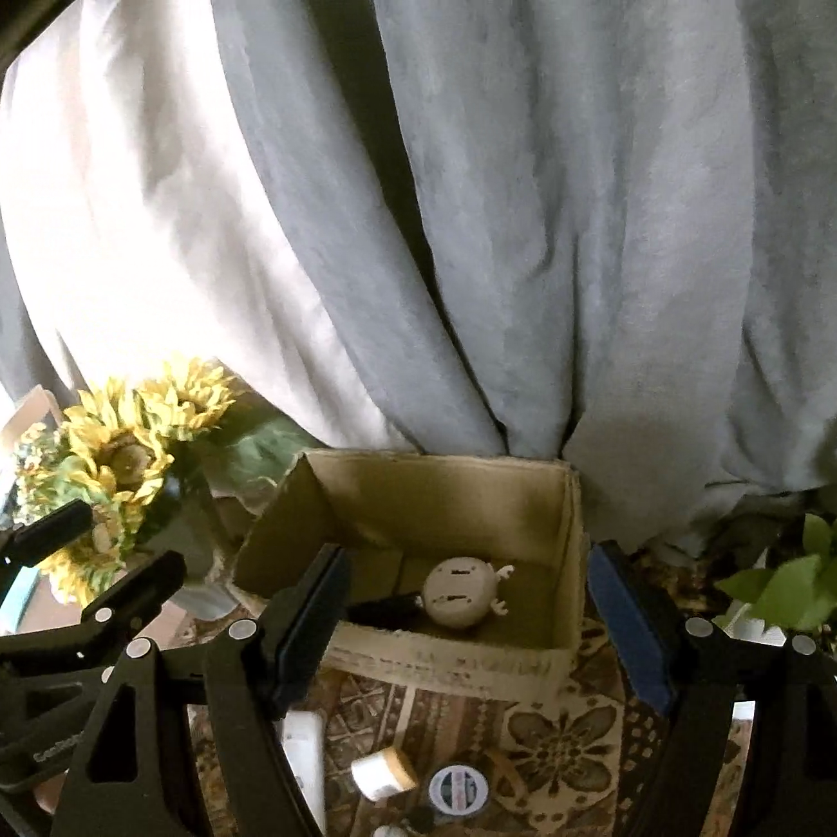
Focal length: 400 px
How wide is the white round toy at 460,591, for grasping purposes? 2.6 in or so.
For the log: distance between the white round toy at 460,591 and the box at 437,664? 4.3 in
